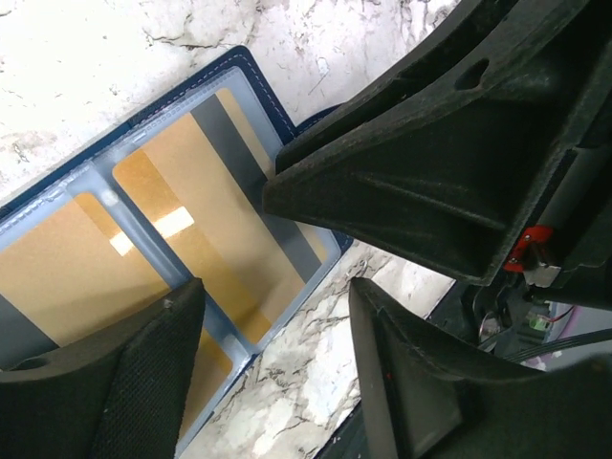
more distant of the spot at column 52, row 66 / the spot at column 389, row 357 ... The spot at column 52, row 66.
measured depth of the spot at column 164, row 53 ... 14.4cm.
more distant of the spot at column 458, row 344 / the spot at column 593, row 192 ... The spot at column 593, row 192.
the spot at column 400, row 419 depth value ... 8.0cm.
